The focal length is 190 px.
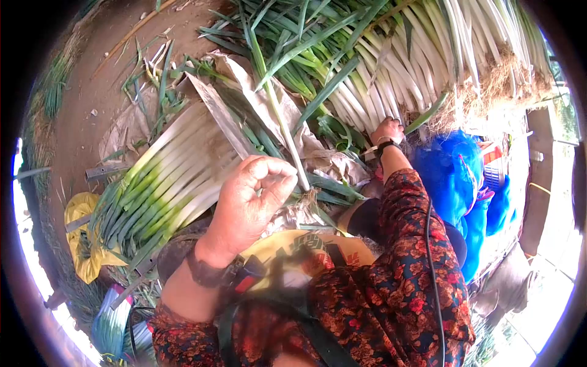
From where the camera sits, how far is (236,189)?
18.8cm

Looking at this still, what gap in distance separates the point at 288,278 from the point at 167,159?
46.6cm

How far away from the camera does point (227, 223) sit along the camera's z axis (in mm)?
178

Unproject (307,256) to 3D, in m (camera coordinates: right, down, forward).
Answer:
(0.018, 0.177, 0.465)

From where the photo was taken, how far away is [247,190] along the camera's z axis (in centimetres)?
19.5

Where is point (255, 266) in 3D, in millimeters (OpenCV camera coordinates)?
(-58, 99, 220)

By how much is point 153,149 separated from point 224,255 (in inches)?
17.73

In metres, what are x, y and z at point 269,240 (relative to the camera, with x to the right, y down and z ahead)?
(-0.070, 0.116, 0.401)

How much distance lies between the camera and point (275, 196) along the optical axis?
19.8 cm

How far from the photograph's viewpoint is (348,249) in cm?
46.3

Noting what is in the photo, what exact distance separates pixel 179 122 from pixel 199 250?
1.300ft

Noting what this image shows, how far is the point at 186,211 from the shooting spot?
0.46 meters

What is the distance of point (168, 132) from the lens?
1.338ft

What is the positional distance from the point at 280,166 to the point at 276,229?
0.53m

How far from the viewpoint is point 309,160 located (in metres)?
0.62

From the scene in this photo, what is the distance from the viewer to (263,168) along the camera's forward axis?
211 millimetres

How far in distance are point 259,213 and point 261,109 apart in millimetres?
486
